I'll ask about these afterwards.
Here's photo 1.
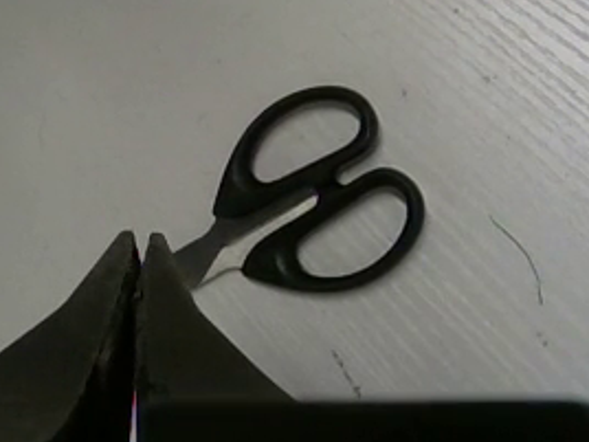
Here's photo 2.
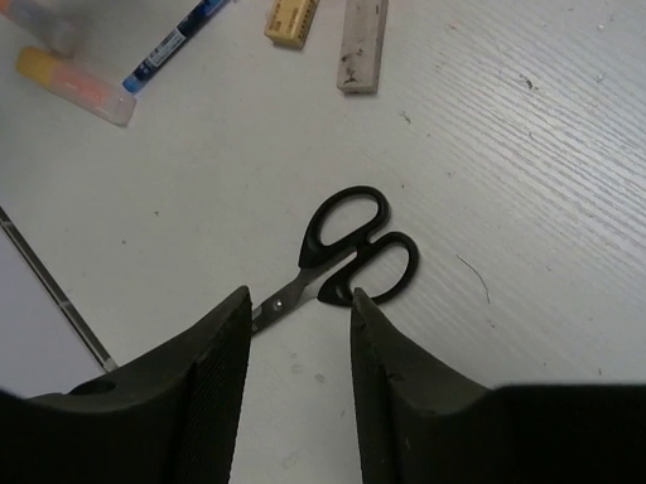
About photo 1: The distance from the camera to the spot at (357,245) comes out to 27.5 centimeters.
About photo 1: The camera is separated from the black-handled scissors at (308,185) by 27.6 centimeters.
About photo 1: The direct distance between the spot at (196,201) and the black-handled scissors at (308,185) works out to 4.2 centimeters.
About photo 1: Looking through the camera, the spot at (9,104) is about 32.2 centimeters away.
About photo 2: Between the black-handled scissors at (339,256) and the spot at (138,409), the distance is 21.2 centimeters.
